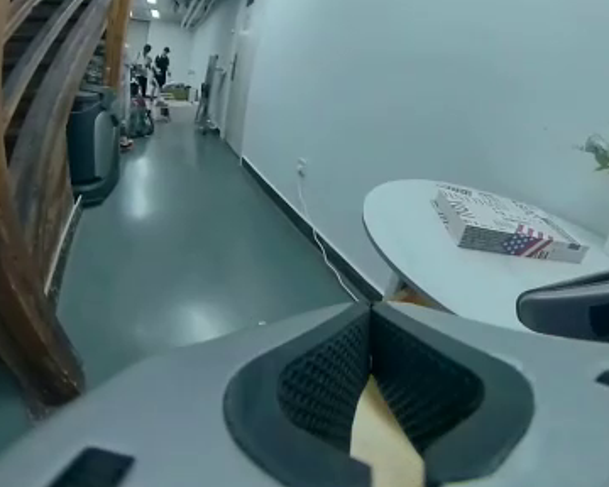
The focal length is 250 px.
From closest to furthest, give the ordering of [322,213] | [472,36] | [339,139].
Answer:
1. [472,36]
2. [339,139]
3. [322,213]

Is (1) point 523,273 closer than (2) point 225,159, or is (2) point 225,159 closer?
(1) point 523,273

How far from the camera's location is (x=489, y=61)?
50.9 cm

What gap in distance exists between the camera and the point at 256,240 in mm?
1572

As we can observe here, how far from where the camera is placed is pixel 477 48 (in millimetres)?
522

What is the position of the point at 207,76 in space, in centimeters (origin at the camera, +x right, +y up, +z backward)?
(-146.7, 220.7, -306.0)

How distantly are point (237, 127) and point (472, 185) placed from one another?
2.60m

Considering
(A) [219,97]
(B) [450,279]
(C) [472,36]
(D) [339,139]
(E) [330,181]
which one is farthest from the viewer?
(A) [219,97]

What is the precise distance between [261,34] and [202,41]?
2760mm

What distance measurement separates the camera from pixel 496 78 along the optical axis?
20.14 inches

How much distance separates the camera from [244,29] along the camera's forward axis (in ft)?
7.58

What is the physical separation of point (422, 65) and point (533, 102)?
445 millimetres

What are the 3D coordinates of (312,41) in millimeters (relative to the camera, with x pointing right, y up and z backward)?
(-9, 1231, -1270)

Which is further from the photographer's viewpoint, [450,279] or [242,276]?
[242,276]

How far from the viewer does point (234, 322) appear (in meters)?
1.09

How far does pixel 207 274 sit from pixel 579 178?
1.50 meters

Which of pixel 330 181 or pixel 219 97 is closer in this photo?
pixel 330 181

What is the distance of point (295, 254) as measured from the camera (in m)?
1.52

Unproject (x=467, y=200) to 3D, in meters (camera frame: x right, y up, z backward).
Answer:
(0.280, 0.065, -0.379)

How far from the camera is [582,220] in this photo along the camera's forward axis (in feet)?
1.39

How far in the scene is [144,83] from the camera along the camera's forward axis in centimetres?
338.1

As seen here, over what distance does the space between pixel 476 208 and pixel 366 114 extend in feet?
2.82

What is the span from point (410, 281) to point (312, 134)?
4.429ft
